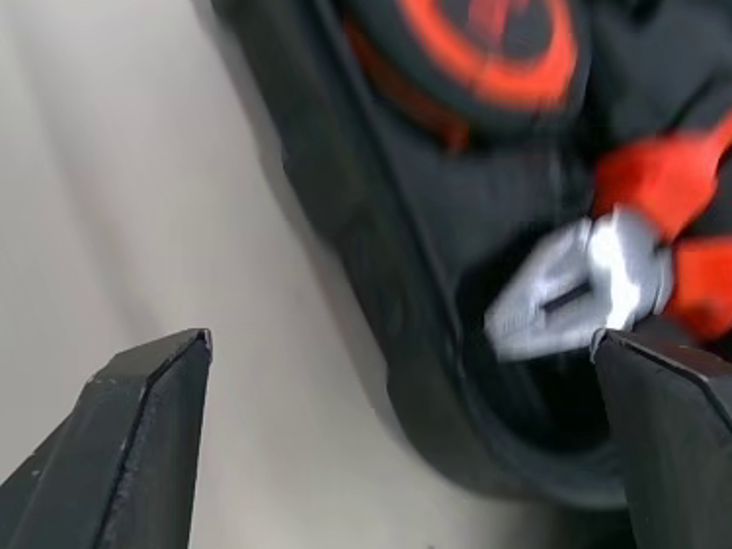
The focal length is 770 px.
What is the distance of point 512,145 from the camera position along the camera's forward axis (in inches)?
6.29

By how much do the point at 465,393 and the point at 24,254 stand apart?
0.250ft

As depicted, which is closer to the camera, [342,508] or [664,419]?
[664,419]

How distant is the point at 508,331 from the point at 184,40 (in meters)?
0.084

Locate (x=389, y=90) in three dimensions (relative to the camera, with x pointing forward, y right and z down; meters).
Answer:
(0.142, 0.004, -0.033)

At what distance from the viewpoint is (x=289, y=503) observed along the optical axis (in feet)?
0.439

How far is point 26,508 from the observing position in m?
0.064

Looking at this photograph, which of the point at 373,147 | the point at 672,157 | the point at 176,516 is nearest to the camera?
the point at 176,516

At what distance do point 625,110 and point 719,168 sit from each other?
36mm

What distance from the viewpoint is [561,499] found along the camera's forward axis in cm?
13.1

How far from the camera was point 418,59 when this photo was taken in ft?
0.468

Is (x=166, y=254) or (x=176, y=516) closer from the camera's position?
(x=176, y=516)

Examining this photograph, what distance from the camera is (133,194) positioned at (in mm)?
138

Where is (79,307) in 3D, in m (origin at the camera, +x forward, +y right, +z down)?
(0.127, -0.048, 0.006)

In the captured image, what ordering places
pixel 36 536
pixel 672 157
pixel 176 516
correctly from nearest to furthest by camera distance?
pixel 36 536
pixel 176 516
pixel 672 157

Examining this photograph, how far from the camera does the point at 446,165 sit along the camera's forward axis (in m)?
0.148

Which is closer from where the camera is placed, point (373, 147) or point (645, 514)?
point (645, 514)

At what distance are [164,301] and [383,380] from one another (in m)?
0.045

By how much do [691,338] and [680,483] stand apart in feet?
0.310

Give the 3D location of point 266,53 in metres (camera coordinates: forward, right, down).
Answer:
(0.139, -0.018, -0.039)

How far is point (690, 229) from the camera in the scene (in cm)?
17.9

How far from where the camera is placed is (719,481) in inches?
2.86

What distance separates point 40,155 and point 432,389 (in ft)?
0.254
